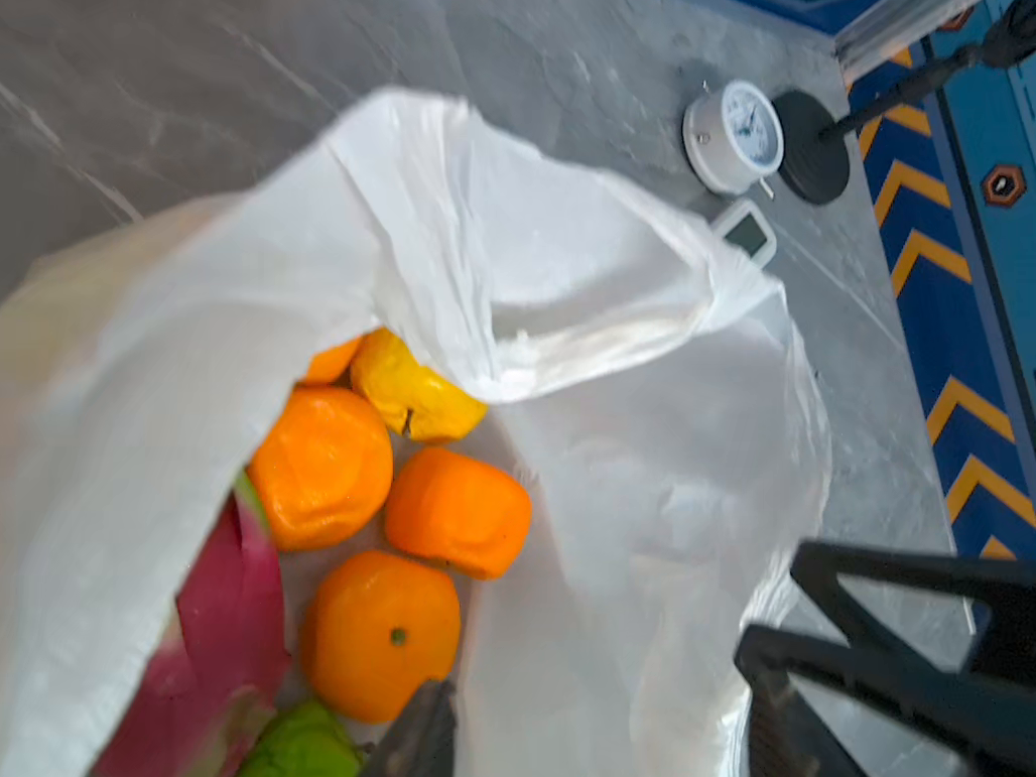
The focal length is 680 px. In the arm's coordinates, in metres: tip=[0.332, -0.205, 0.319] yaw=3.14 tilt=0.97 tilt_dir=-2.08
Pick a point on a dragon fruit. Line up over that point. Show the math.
Dragon fruit: at (216, 671)
Going straight down, the gripper lands at: (264, 636)
Gap right in the image ~ -0.017 m
Gap up in the image ~ -0.010 m
Image right, in the arm's axes = (cos(yaw), sin(yaw)) = (cos(3.14), sin(3.14)) = (-1.000, 0.002)
Image up, in the arm's axes = (-sin(yaw), cos(yaw)) = (-0.002, -1.000)
Move = gap right * image right + gap up * image up = -0.017 * (-1.000, 0.002) + (-0.010) * (-0.002, -1.000) = (0.017, 0.010) m
Goal = tip + move = (0.332, -0.205) + (0.017, 0.010) = (0.349, -0.195) m
Distance to move = sqrt(0.017**2 + 0.010**2) = 0.01972 m
Lined up already (within 0.02 m)? 0.01972 < 0.02, so yes
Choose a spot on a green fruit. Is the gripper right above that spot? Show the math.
Green fruit: at (302, 759)
Going straight down, the gripper lands at: (264, 636)
Gap right in the image ~ 0.022 m
Gap up in the image ~ -0.045 m
Image right, in the arm's axes = (cos(yaw), sin(yaw)) = (cos(3.14), sin(3.14)) = (-1.000, 0.002)
Image up, in the arm's axes = (-sin(yaw), cos(yaw)) = (-0.002, -1.000)
Move = gap right * image right + gap up * image up = 0.022 * (-1.000, 0.002) + (-0.045) * (-0.002, -1.000) = (-0.022, 0.045) m
Goal = tip + move = (0.332, -0.205) + (-0.022, 0.045) = (0.310, -0.160) m
Distance to move = sqrt((-0.022)**2 + 0.045**2) = 0.050 m
Lined up (within 0.02 m)? 0.050 >= 0.02, so no
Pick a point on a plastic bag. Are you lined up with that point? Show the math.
Plastic bag: at (564, 293)
Going straight down, the gripper lands at: (264, 636)
Gap right in the image ~ 0.043 m
Gap up in the image ~ 0.098 m
Image right, in the arm's axes = (cos(yaw), sin(yaw)) = (cos(3.14), sin(3.14)) = (-1.000, 0.002)
Image up, in the arm's axes = (-sin(yaw), cos(yaw)) = (-0.002, -1.000)
Move = gap right * image right + gap up * image up = 0.043 * (-1.000, 0.002) + 0.098 * (-0.002, -1.000) = (-0.043, -0.098) m
Goal = tip + move = (0.332, -0.205) + (-0.043, -0.098) = (0.289, -0.303) m
Distance to move = sqrt((-0.043)**2 + (-0.098)**2) = 0.107 m
Lined up (within 0.02 m)? 0.107 >= 0.02, so no
